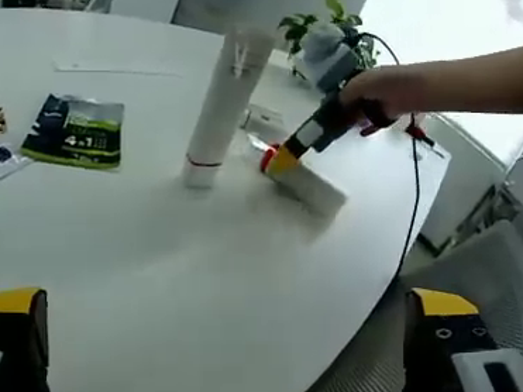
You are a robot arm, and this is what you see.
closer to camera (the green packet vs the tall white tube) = tall white tube
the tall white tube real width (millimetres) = 42
